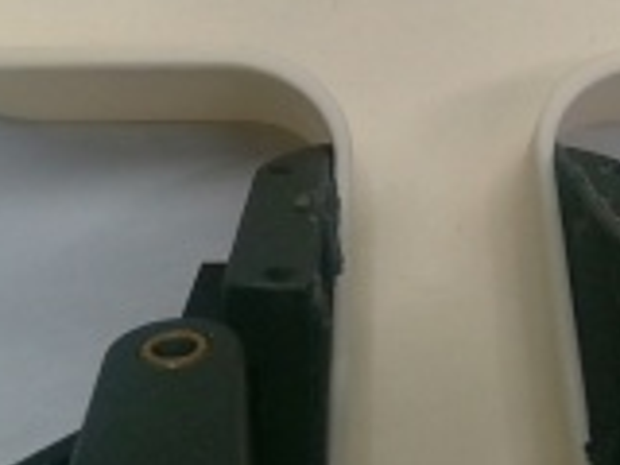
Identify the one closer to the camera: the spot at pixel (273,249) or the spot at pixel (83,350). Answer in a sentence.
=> Between the spot at pixel (273,249) and the spot at pixel (83,350), the one more in the foreground is the spot at pixel (273,249).
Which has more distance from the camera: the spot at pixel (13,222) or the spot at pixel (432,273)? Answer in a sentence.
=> For the spot at pixel (432,273) versus the spot at pixel (13,222), the deeper object is the spot at pixel (13,222).
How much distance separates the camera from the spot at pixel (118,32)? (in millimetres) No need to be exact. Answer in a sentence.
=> Measured from the camera, the spot at pixel (118,32) is 115mm away.
